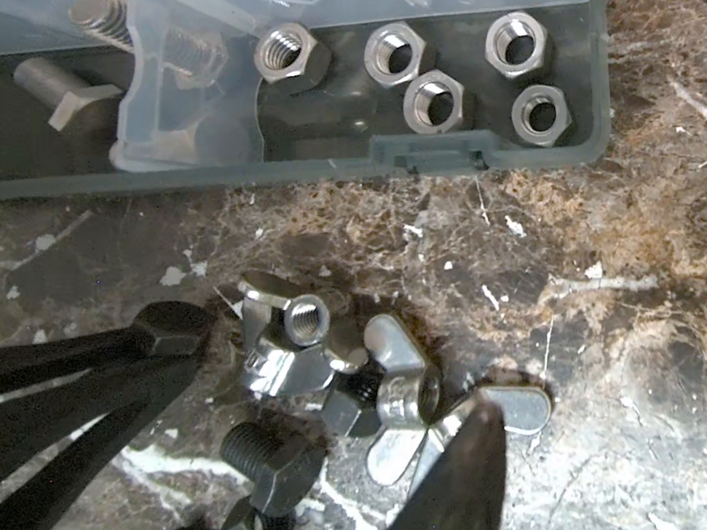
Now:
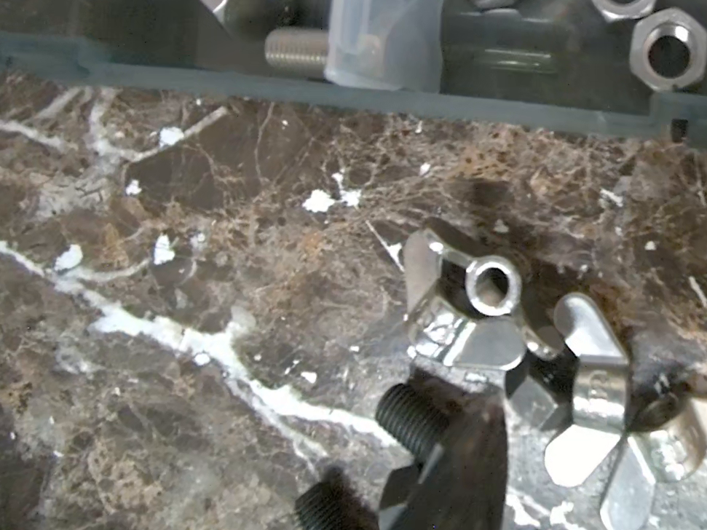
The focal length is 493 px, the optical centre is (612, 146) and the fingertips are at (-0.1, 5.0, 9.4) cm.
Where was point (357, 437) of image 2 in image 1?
[215, 480]
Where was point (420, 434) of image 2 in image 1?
[254, 461]
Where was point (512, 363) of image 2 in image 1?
[325, 383]
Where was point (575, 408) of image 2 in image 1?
[380, 413]
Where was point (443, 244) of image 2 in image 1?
[259, 292]
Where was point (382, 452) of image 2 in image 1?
[238, 489]
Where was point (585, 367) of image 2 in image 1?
[389, 376]
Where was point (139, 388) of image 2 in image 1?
[21, 473]
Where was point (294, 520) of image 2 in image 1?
out of view
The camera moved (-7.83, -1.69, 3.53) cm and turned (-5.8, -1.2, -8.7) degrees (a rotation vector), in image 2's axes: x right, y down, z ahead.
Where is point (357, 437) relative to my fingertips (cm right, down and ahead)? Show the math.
Match in image 1: (215, 480)
Lens distortion: small
With the camera's turn undone = (215, 480) rotated by (5.8, 1.2, 8.7) degrees = (213, 350)
Parallax in x = 213 − 357 = -144 px
Pixels from centre = 213 − 612 = -399 px
Depth = (focal length × move right − pixels from centre × move ahead) ÷ parallax = (493 × (-7.83) − (-399) × 3.53) ÷ (-144) = (-3860.19 − (-1408.47)) ÷ (-144) = -2451.72 ÷ (-144) = 17.0 cm
Right of the camera ≈ -8.8 cm
Down from the camera ≈ 9.4 cm
Offset = (right, down, depth) − fingertips = (-8.8, 9.4, 17.0) − (-0.1, 5.0, 9.4) = (-8.7, 4.4, 7.6) cm
Between the fingers? no
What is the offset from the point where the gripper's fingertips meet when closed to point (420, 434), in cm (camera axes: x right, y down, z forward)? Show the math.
Match in image 1: (254, 461)
Lens distortion: small
With the camera's turn undone = (254, 461) rotated by (5.8, 1.2, 8.7) degrees = (250, 339)
Parallax in x = 250 − 420 = -170 px
Pixels from centre = 250 − 612 = -362 px
Depth = (focal length × move right − pixels from centre × move ahead) ÷ parallax = (493 × (-7.83) − (-362) × 3.53) ÷ (-170) = (-3860.19 − (-1277.86)) ÷ (-170) = -2582.33 ÷ (-170) = 15.2 cm
Right of the camera ≈ -5.9 cm
Down from the camera ≈ 8.3 cm
Offset = (right, down, depth) − fingertips = (-5.9, 8.3, 15.2) − (-0.1, 5.0, 9.4) = (-5.8, 3.3, 5.8) cm
Between the fingers? no
